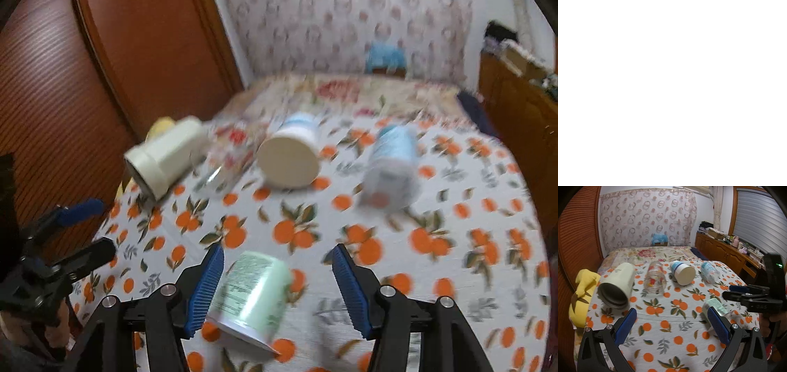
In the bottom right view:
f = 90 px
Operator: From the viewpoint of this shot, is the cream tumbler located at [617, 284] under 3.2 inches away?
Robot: no
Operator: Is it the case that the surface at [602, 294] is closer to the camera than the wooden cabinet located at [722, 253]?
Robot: yes
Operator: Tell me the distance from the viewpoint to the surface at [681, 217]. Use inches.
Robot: 65.6 inches
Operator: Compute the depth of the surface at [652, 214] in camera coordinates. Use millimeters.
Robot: 1489 millimeters
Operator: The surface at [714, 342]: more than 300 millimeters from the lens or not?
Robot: no
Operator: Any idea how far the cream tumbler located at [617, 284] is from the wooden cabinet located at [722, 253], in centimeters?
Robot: 171.3 centimeters
